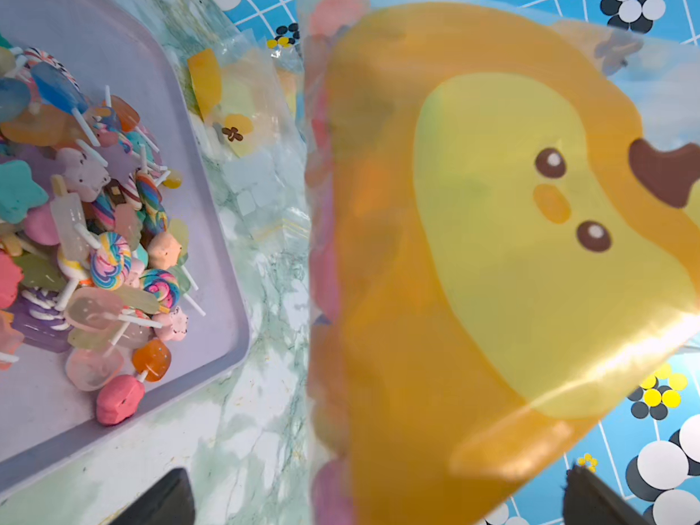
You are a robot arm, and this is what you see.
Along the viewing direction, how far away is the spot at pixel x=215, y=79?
It's about 15.8 in away.
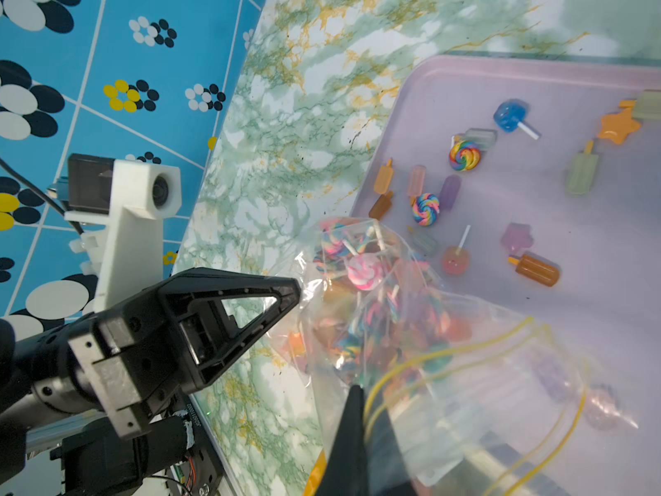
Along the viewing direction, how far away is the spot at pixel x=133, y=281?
It's about 7.3 in away.
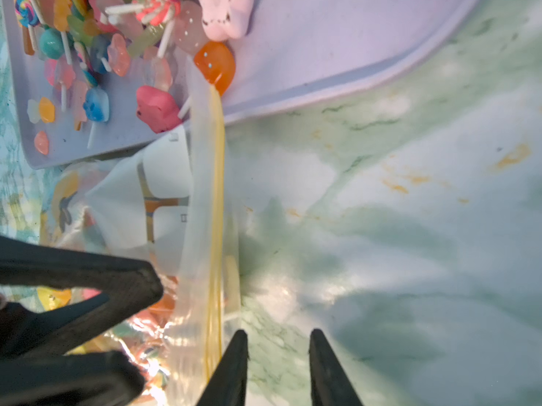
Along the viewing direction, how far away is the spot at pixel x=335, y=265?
It's about 3.9 in away.
